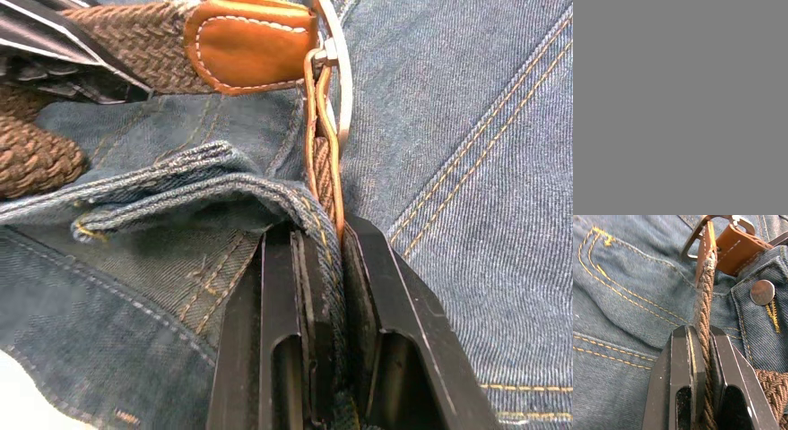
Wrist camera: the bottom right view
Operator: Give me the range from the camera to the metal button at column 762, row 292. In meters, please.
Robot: 0.114 m
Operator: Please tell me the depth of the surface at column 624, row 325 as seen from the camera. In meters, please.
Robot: 0.111 m
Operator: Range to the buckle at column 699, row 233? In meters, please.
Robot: 0.113 m
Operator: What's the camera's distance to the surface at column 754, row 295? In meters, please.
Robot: 0.119 m
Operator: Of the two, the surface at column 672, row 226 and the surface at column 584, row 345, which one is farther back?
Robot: the surface at column 672, row 226
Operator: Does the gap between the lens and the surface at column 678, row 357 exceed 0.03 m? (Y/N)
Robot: Y
